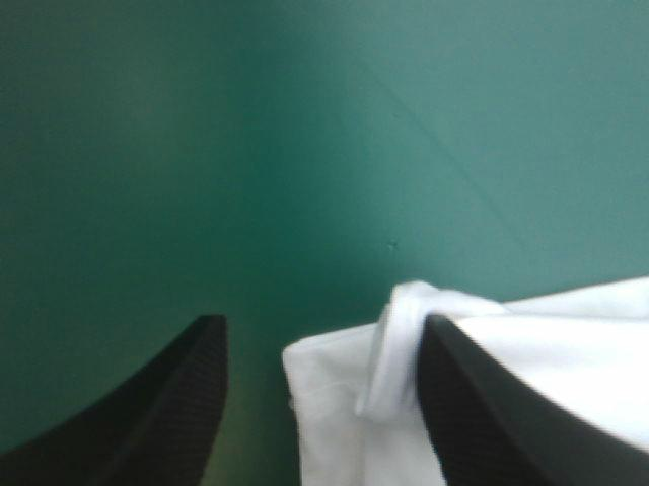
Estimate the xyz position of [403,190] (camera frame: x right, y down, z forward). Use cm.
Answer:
(3.0, -1.0, 17.9)

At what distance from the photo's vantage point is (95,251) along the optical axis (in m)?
0.193

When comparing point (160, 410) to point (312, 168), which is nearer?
point (160, 410)

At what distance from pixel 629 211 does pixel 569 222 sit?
0.74 inches

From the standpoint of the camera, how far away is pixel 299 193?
0.184 metres

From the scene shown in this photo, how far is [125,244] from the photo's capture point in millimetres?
192

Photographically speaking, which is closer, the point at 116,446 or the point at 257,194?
the point at 116,446

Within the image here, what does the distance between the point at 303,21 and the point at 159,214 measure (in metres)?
0.092

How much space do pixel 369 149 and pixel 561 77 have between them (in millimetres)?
71

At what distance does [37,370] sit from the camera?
7.50 inches

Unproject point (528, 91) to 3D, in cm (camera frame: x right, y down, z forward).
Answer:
(7.3, -4.5, 17.8)

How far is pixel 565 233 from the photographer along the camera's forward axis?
0.170 meters

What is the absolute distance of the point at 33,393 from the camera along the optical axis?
7.46 inches

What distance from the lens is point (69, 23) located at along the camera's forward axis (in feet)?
0.687

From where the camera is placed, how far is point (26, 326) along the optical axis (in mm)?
194

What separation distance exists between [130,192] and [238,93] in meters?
0.057
